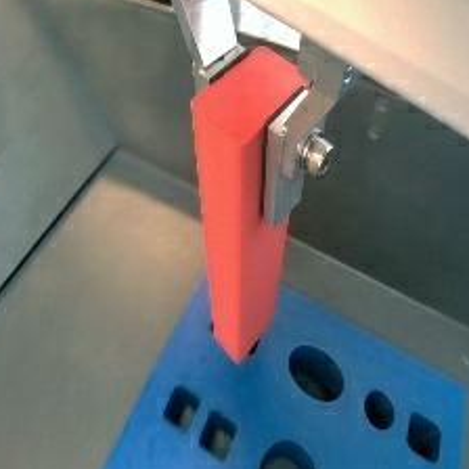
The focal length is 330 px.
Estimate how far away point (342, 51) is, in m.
0.07
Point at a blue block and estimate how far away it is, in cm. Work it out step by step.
Location: (367, 428)
Edges: (141, 397), (463, 397)
Apparent size = 463 − 141 = 322 px
Actual size ≈ 25.2 cm
Depth = focal length × actual size / apparent size = 330 × 25.2 / 322 = 25.8 cm
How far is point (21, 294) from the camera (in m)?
0.36
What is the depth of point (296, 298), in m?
0.29
